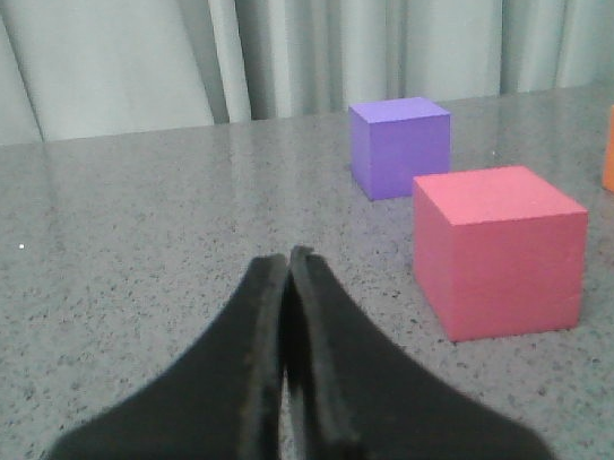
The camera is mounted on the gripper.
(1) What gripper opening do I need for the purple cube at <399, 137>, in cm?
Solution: 7.7 cm.
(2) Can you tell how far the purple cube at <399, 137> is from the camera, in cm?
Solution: 39.7 cm.
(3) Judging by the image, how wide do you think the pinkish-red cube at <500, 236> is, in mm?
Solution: 83 mm.
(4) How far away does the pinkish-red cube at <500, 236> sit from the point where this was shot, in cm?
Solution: 24.0 cm.
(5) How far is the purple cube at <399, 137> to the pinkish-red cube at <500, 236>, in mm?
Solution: 166 mm.
